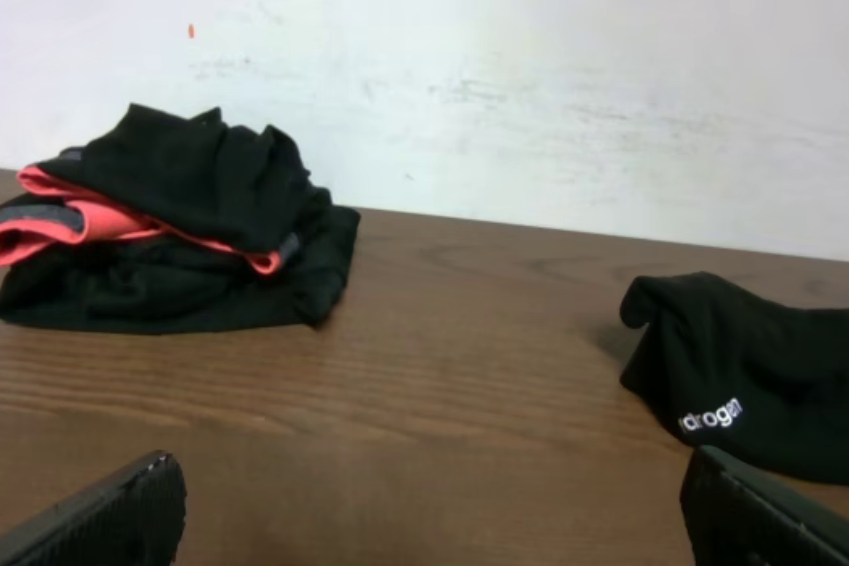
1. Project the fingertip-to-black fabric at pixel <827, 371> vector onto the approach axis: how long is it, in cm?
21.6 centimeters
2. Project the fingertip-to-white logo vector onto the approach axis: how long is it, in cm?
19.4 centimeters
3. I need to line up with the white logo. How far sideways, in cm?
right by 18.8 centimeters
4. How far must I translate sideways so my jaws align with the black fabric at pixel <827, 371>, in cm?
right by 26.9 centimeters
